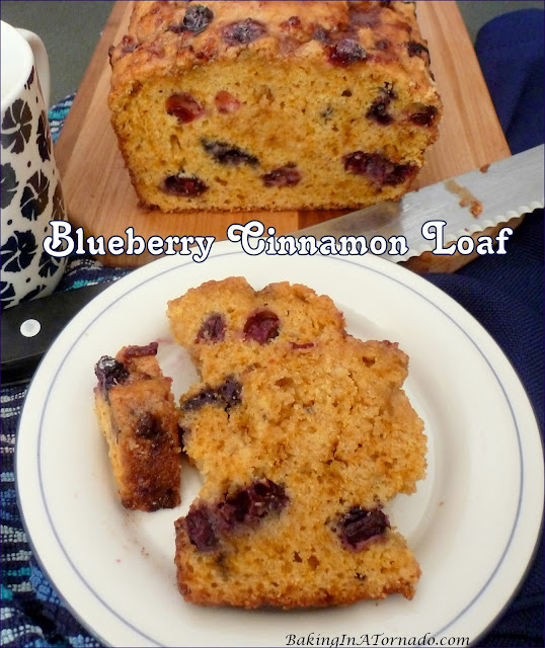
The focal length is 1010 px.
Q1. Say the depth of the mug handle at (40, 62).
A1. around 0.393 m

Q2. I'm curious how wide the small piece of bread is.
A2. around 0.023 m

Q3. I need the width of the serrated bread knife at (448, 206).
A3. around 0.025 m

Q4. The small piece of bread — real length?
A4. around 0.053 m

